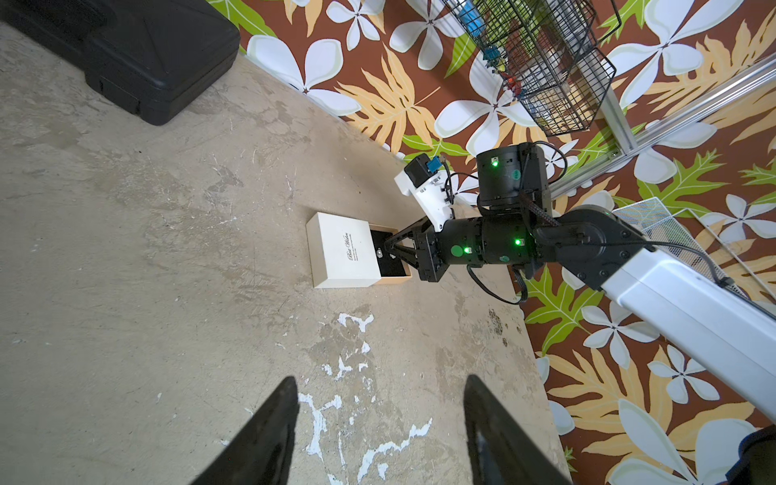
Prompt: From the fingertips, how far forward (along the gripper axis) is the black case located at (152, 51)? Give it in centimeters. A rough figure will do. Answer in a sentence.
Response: For the fingertips to be even with the black case located at (152, 51), the arm must advance 27 cm.

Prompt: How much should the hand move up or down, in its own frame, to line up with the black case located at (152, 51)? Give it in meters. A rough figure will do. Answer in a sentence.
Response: The up/down move of the end effector in its own frame that lines it up with the black case located at (152, 51) is 0.12 m up.

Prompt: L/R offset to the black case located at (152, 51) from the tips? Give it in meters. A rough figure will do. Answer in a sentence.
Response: Centering the tool tip on the black case located at (152, 51) calls for a sideways translation of 0.24 m to the left.

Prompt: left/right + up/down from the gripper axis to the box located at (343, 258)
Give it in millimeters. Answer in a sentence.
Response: Aligning the claw with the box located at (343, 258) in the end effector's frame takes 56 mm to the left and 101 mm down.

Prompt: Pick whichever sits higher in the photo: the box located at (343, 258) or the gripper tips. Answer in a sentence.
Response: The box located at (343, 258) is higher in the photo.

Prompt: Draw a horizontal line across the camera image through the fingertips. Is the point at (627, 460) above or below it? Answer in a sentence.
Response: In the camera image, the point at (627, 460) is below the fingertips.

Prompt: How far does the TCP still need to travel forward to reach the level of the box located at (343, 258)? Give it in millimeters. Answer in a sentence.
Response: In the pointing direction, the distance still to close between the jaws and the box located at (343, 258) is 255 mm.

